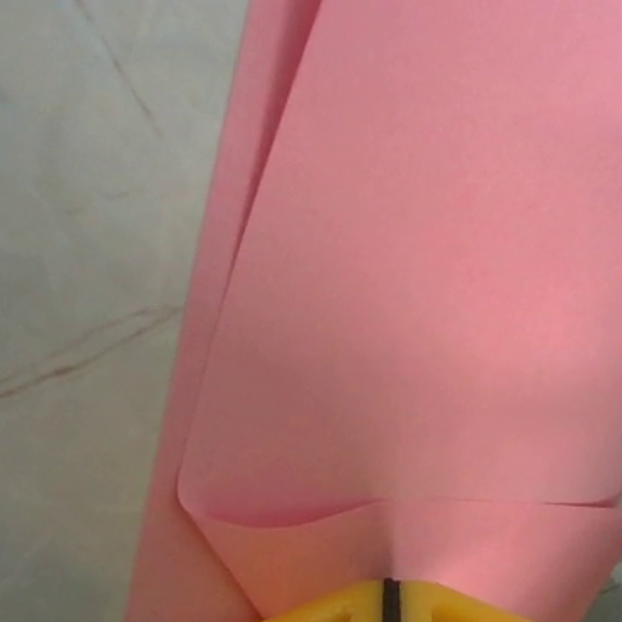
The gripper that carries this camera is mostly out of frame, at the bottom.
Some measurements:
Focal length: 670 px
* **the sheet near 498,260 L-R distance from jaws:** right 1.4 cm
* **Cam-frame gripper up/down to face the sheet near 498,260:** up
